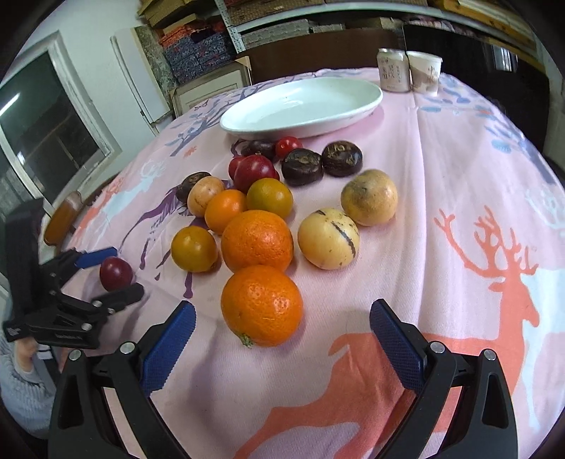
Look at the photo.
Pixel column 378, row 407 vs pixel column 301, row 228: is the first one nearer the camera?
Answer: yes
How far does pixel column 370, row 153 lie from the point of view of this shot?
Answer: Approximately 8 inches.
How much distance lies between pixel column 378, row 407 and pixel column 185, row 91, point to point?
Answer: Estimated: 67 inches.
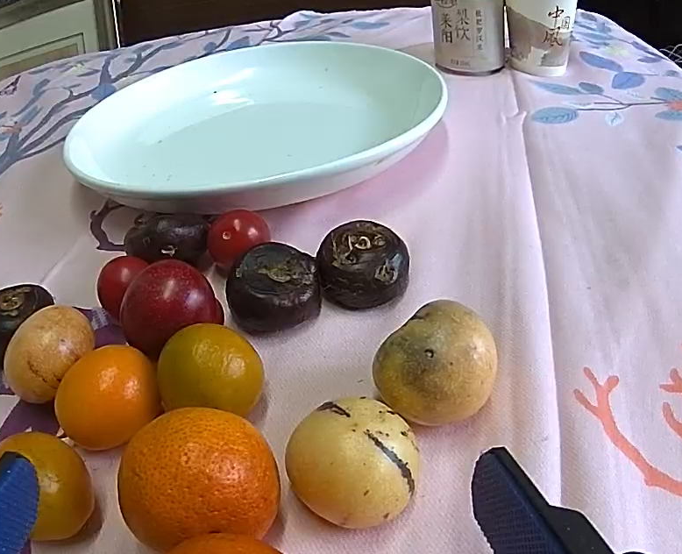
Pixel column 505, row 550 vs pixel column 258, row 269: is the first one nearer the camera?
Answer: yes
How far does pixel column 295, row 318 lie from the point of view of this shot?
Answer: Approximately 9 inches.
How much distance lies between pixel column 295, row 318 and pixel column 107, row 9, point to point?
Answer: Estimated: 48 inches.
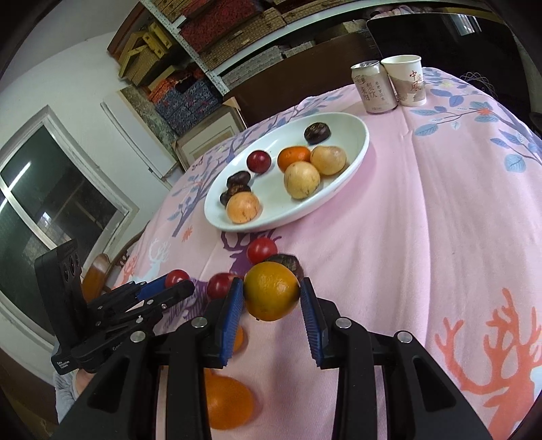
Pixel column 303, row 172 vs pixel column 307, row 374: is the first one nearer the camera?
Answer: no
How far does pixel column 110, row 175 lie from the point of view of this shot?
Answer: Approximately 42 inches.
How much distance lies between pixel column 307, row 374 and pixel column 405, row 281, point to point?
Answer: Estimated: 4 inches.
